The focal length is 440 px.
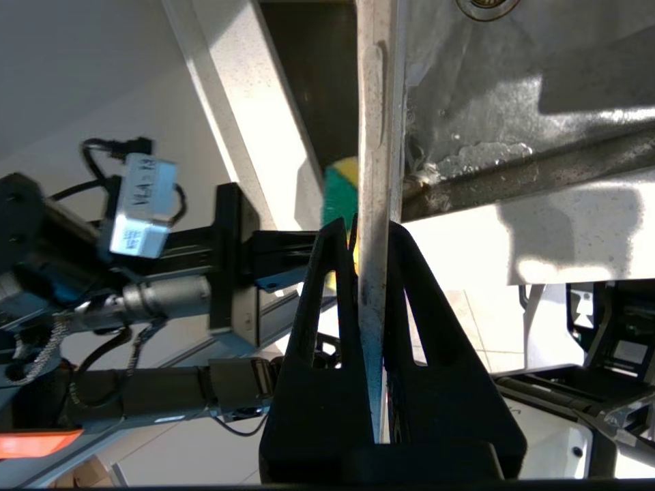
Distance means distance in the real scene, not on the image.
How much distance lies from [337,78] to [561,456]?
62.0 cm

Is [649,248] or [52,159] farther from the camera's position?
[52,159]

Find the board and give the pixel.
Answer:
(374, 136)

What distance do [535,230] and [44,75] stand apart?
0.80 m

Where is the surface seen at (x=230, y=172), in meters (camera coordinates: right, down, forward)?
(-0.201, -0.150, 0.908)

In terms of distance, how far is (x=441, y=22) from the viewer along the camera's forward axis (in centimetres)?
70.8

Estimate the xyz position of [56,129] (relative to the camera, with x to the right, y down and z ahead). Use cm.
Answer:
(-46.3, -19.9, 74.1)

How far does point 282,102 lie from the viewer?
721 mm

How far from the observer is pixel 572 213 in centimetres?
41.9

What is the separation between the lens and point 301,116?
722 mm

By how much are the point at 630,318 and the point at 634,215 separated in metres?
0.83

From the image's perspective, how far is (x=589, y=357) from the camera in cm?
100.4

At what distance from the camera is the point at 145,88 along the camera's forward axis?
84.0 centimetres

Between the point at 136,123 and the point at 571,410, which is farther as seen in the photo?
the point at 136,123

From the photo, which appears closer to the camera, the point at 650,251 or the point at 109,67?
the point at 650,251

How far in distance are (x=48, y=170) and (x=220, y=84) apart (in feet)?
1.18

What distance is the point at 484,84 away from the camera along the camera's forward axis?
68.6 centimetres

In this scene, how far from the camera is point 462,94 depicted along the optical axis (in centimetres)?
71.7
